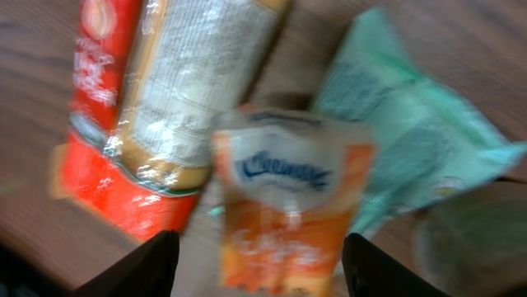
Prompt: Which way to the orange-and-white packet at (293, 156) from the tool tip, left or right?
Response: Looks like right.

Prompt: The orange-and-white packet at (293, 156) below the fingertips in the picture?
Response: No.

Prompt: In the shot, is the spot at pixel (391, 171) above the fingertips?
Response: Yes.

